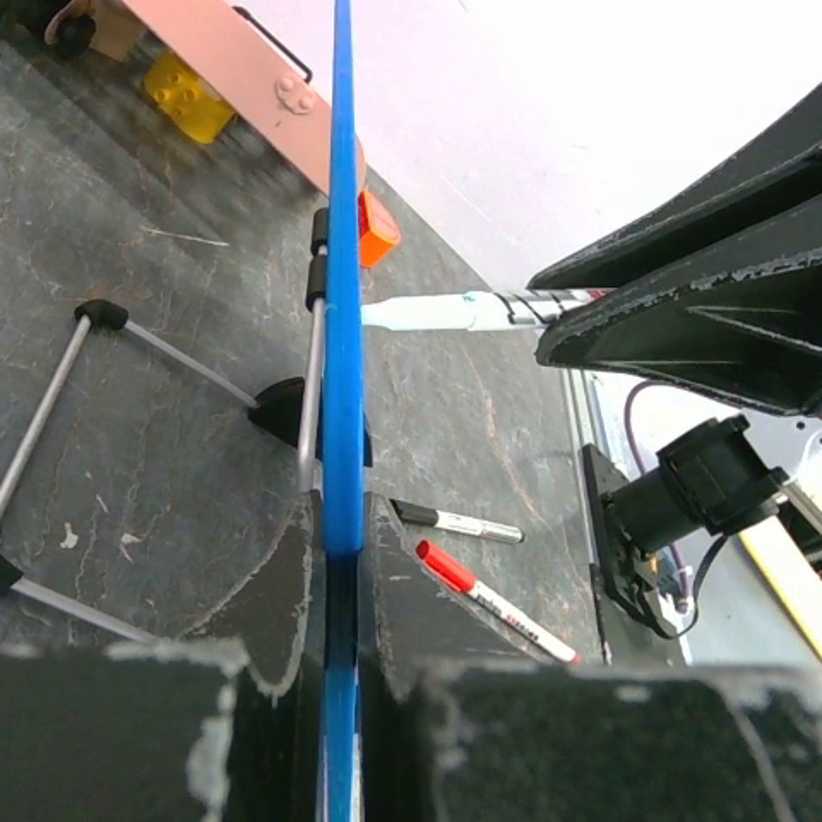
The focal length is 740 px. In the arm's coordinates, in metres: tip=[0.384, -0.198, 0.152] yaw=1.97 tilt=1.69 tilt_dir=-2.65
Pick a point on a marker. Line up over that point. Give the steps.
Marker: pixel (416, 514)
Going straight down, the gripper lands at: (46, 749)
Error right in the image ≈ 0.169 m
Error up in the image ≈ 0.185 m
Image right, in the arm's axes = (cos(yaw), sin(yaw)) = (cos(1.97), sin(1.97)) = (-0.389, 0.921)
Image up, in the arm's axes = (-sin(yaw), cos(yaw)) = (-0.921, -0.389)
Move = error right × image right + error up × image up = 0.169 × (-0.389, 0.921) + 0.185 × (-0.921, -0.389) = (-0.236, 0.084) m
Target = tip + move = (0.384, -0.198) + (-0.236, 0.084) = (0.148, -0.114) m
Length of the move = √((-0.236)² + 0.084²) = 0.251 m
Lined up already (within 0.02 m)? 0.251 ≥ 0.02, so no
